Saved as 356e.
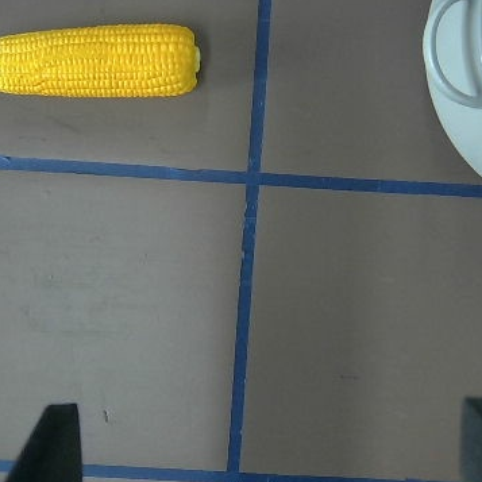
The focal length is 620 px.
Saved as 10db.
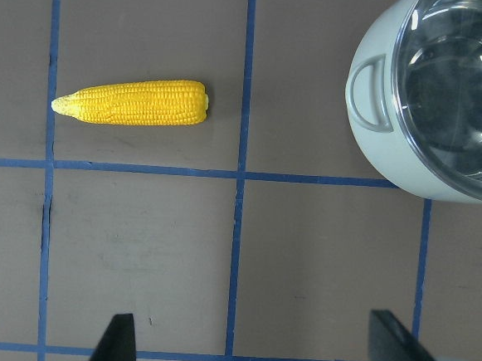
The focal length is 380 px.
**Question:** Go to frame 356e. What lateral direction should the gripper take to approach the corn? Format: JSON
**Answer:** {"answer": "left"}

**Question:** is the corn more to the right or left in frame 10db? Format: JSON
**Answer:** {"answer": "left"}

